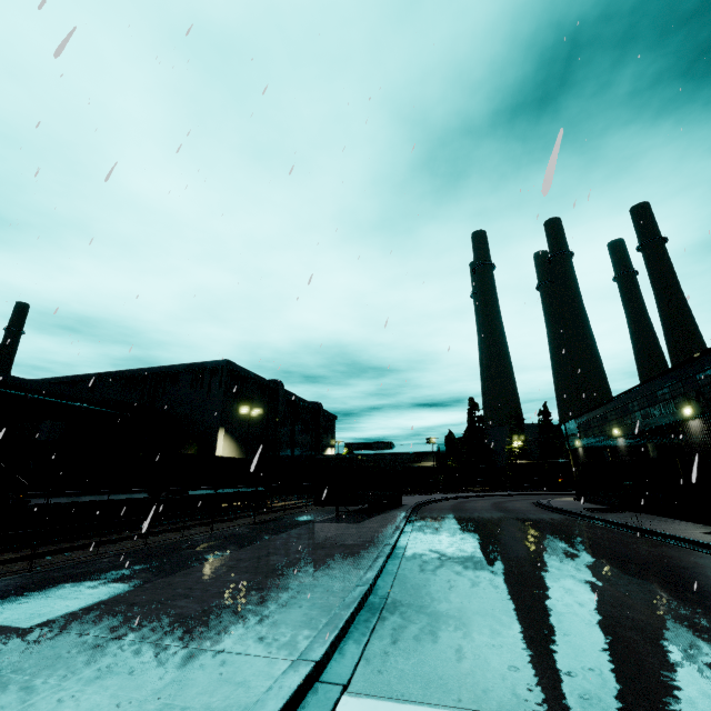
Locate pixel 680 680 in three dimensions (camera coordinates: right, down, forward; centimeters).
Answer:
(442, 442, 483)

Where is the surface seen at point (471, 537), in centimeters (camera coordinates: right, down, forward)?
(543, 850, 1664)

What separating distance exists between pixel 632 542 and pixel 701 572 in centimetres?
524

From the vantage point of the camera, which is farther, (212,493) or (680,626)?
(212,493)

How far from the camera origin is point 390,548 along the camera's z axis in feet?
41.4

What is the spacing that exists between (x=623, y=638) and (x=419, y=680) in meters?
3.94

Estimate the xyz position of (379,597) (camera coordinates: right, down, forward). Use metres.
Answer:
(0.55, 5.52, 8.12)

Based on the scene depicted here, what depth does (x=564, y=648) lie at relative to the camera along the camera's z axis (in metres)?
5.77

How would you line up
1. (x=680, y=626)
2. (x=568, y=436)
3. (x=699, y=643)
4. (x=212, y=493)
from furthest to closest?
(x=568, y=436)
(x=212, y=493)
(x=680, y=626)
(x=699, y=643)

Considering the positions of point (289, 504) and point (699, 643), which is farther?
point (289, 504)

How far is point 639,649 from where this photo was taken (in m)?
5.71

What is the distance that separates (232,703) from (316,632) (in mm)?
2040

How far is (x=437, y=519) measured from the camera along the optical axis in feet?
78.6

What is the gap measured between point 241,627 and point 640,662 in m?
6.23

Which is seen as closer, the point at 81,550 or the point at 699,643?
the point at 699,643

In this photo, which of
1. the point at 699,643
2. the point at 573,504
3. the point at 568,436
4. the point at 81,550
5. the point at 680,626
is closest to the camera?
the point at 699,643

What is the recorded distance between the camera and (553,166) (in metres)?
1.02

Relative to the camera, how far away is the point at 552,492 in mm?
55438

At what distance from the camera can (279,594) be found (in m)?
7.71

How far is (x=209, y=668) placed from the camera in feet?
15.6

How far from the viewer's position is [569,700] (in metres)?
4.42

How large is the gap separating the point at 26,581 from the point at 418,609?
10404 millimetres

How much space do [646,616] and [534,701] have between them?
4.52m
